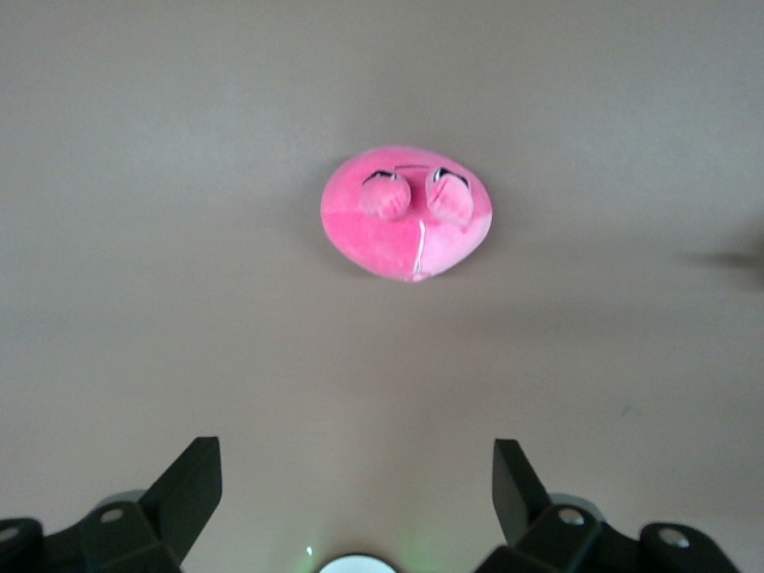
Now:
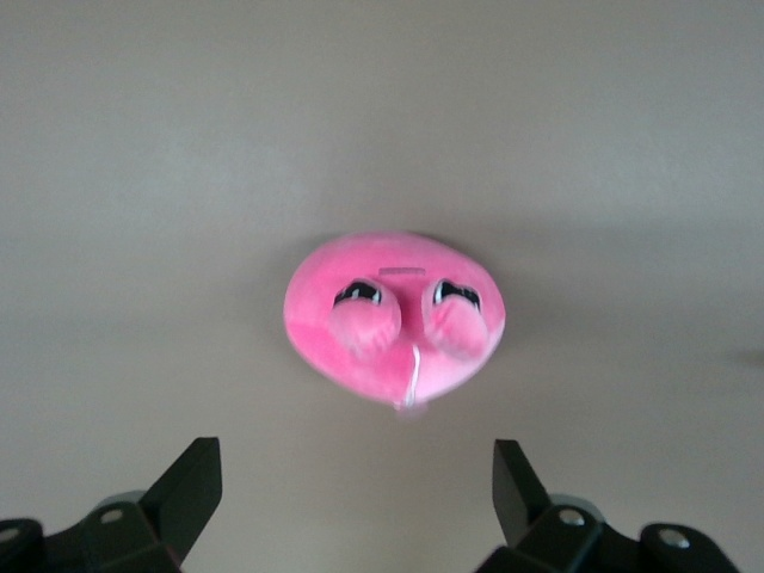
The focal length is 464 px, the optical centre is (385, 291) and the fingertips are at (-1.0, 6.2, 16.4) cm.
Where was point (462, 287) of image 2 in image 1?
[455, 173]
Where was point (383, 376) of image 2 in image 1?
[398, 249]
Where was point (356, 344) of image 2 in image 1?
[378, 207]
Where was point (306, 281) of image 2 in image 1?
[338, 182]
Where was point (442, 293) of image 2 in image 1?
[440, 174]
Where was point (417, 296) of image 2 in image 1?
[422, 182]
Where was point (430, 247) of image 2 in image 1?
[433, 154]
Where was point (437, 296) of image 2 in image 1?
[436, 176]
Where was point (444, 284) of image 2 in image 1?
[442, 170]
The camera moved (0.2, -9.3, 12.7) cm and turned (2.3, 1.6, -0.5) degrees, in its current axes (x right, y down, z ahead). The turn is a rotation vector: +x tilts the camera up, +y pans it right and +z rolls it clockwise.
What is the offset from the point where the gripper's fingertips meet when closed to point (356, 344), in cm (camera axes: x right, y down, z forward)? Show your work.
In image 1: (378, 207)
Lens distortion: small
Without the rotation = (378, 207) rotated by (-2.3, -1.6, 0.5) degrees = (366, 226)
Shift in y = 226 − 344 = -118 px
Pixels from centre = 226 − 291 = -65 px
Depth = (focal length × move down − pixels from centre × move ahead) ÷ shift = (464 × (-9.3) − (-65) × 12.7) ÷ (-118) = (-4315.2 − (-825.5)) ÷ (-118) = -3489.7 ÷ (-118) = 29.6 cm
Right of the camera = (x − centre x) × depth ÷ focal length = (356 − 385) × 29.6 ÷ 464 = -1.9 cm
Down from the camera = (y − centre y) × depth ÷ focal length = (344 − 291) × 29.6 ÷ 464 = 3.4 cm
Offset = (right, down, depth) − fingertips = (-1.9, 3.4, 29.6) − (-1.0, 6.2, 16.4) = (-0.9, -2.8, 13.2) cm
Would closing now pinch that exact spot? no
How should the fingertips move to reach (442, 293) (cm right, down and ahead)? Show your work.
In image 1: (440, 174)
Lens distortion: small
Without the rotation = (440, 174) rotated by (-2.3, -1.6, 0.5) degrees = (427, 194)
Shift in y = 194 − 293 = -99 px
Pixels from centre = 194 − 291 = -97 px
Depth = (focal length × move down − pixels from centre × move ahead) ÷ shift = (464 × (-9.3) − (-97) × 12.7) ÷ (-99) = (-4315.2 − (-1231.9)) ÷ (-99) = -3083.3 ÷ (-99) = 31.1 cm
Right of the camera = (x − centre x) × depth ÷ focal length = (442 − 385) × 31.1 ÷ 464 = 3.8 cm
Down from the camera = (y − centre y) × depth ÷ focal length = (293 − 291) × 31.1 ÷ 464 = 0.1 cm
Offset = (right, down, depth) − fingertips = (3.8, 0.1, 31.1) − (-1.0, 6.2, 16.4) = (4.8, -6.1, 14.7) cm
Would closing now pinch that exact spot? no
